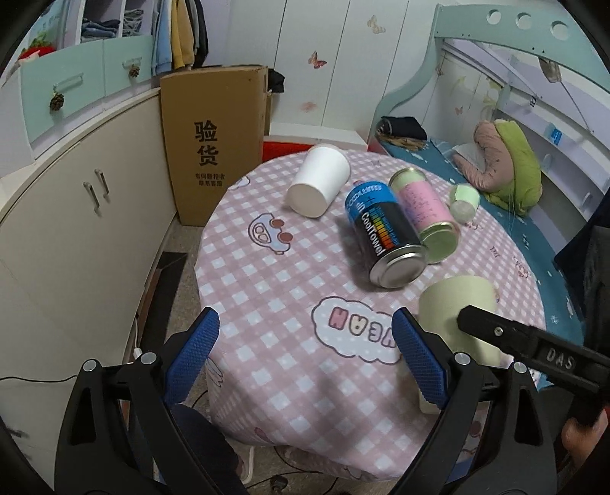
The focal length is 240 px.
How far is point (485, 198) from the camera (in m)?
1.147
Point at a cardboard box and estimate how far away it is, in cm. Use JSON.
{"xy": [214, 109], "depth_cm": 77.7}
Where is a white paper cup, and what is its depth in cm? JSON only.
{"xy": [325, 171], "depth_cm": 27.8}
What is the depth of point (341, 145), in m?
1.354
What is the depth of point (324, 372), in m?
0.166
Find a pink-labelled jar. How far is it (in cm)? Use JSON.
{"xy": [431, 217], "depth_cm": 23.4}
